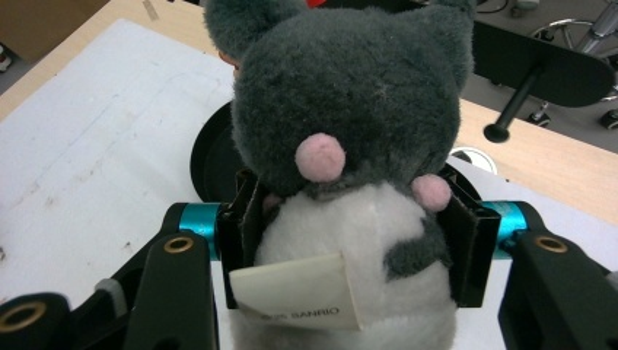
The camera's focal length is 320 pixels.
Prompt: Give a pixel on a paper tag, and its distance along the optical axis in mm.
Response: (295,296), 62 millimeters

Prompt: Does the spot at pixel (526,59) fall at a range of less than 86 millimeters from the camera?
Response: No

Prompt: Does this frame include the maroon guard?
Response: No

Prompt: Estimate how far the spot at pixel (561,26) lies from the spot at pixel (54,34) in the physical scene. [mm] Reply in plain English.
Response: As the crow flies, the spot at pixel (54,34) to the spot at pixel (561,26) is 1645 millimeters.

